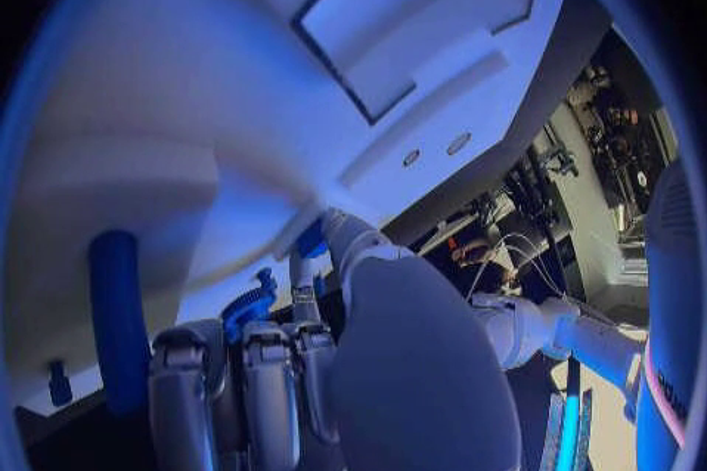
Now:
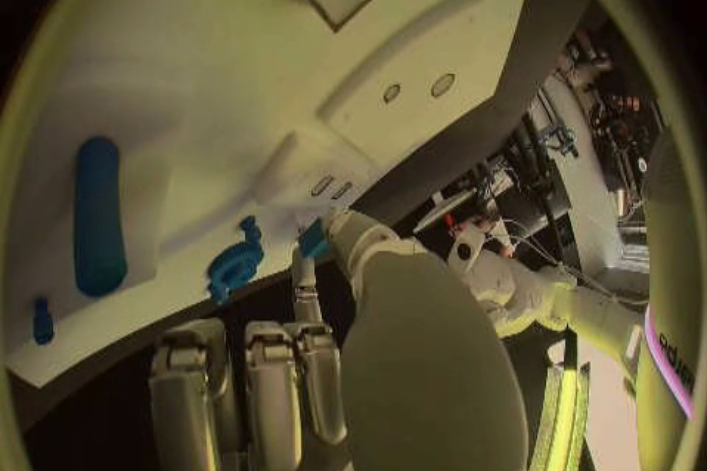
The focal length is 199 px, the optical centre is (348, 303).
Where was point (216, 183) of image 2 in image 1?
[238, 244]
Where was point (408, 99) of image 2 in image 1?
[424, 160]
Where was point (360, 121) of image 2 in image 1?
[380, 184]
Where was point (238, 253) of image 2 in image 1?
[253, 299]
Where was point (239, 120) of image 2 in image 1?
[265, 190]
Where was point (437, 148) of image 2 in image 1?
[445, 190]
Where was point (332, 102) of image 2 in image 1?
[355, 169]
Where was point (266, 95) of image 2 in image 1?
[292, 167]
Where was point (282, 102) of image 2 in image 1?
[307, 172]
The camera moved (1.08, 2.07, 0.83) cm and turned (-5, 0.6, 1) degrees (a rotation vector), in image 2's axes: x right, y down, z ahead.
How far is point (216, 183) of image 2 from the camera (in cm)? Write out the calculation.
In image 1: (238, 244)
Lens distortion: too large to triangulate
Depth: about 9.4 cm
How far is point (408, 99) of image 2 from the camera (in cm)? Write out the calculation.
In image 1: (424, 160)
Lens distortion: too large to triangulate
Depth: about 10.9 cm
